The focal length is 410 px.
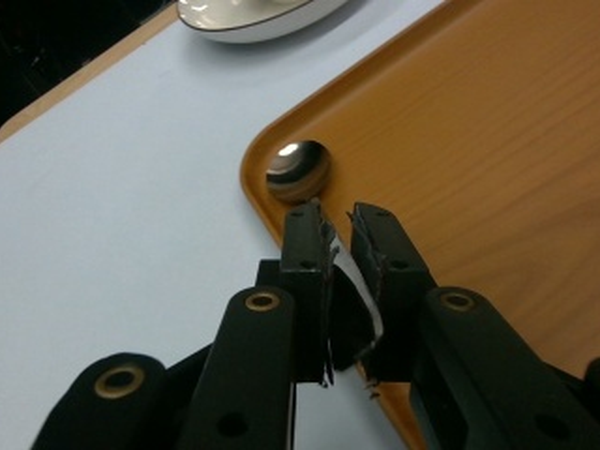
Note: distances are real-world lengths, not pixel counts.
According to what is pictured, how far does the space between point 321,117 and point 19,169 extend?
0.28 metres

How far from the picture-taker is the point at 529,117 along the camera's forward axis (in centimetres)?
18.4

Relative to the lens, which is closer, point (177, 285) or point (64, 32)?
point (177, 285)

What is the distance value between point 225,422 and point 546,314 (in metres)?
0.13

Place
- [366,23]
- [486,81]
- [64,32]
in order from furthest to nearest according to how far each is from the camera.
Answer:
[64,32] > [366,23] > [486,81]

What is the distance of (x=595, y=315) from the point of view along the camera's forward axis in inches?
5.31

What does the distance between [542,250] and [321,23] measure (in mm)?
219

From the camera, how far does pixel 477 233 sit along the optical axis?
0.17 m

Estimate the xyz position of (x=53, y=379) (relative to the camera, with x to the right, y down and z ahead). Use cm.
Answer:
(-12.8, 8.0, 20.7)

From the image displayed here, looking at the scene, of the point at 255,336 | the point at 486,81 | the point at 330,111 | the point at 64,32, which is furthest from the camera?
the point at 64,32

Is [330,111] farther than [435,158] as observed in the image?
Yes

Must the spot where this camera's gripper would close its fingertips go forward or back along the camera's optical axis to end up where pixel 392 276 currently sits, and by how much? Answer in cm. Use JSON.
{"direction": "back", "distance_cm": 3.3}

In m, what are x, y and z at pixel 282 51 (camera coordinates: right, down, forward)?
(-0.013, -0.124, 0.288)

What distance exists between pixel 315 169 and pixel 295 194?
0.050ft

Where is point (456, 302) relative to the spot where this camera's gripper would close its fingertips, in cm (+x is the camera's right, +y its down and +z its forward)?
(1.9, 0.8, -3.8)

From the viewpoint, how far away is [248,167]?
218 mm

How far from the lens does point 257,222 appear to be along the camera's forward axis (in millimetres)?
213

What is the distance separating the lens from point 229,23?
306 mm

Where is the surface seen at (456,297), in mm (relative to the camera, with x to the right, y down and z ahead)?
(29, 13, 75)

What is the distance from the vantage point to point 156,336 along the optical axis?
0.20m

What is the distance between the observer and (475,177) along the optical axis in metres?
0.18

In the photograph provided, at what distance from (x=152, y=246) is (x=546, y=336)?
7.67 inches

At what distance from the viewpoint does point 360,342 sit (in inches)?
3.19

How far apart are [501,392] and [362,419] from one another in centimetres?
10.4

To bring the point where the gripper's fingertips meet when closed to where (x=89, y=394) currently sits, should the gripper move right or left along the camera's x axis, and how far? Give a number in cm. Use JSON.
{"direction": "left", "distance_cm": 3.8}

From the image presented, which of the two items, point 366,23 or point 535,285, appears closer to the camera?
point 535,285

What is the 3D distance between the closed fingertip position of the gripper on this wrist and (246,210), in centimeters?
11.5
